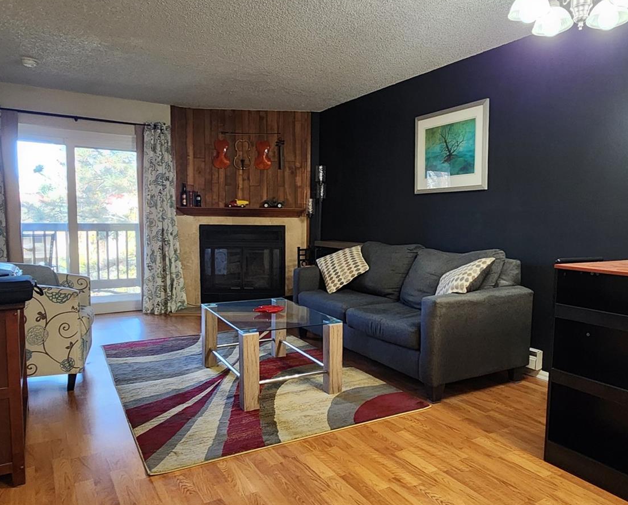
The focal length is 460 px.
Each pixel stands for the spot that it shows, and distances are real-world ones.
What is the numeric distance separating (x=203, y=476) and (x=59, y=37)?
3.42 metres

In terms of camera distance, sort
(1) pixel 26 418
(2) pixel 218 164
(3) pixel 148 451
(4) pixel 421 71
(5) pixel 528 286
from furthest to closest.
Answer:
(2) pixel 218 164
(4) pixel 421 71
(5) pixel 528 286
(1) pixel 26 418
(3) pixel 148 451

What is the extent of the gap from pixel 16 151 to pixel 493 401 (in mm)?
5133

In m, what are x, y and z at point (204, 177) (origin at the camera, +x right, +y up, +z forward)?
(-1.35, 0.92, 5.98)

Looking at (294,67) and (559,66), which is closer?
(559,66)

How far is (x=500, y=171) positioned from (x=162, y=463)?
118 inches

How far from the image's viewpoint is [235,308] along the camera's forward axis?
3.56 meters

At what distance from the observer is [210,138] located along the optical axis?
600 centimetres

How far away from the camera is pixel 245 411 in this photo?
104 inches

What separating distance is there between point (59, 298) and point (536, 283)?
318 cm

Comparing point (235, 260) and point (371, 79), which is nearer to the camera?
point (371, 79)

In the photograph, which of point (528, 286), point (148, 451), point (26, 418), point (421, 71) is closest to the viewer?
point (148, 451)

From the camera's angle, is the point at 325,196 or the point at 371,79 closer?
the point at 371,79

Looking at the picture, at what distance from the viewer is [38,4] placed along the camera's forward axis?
10.5ft

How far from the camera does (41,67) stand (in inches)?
177

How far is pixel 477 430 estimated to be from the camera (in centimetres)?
237

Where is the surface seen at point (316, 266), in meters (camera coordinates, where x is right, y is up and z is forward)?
(0.03, -0.15, 4.58)

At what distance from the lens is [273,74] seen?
178 inches

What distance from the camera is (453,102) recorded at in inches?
155

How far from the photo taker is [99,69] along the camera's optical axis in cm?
449

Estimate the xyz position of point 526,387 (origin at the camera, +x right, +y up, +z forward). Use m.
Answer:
(1.46, -0.93, 3.00)

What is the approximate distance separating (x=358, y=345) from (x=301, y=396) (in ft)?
2.32

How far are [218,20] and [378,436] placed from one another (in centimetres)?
287
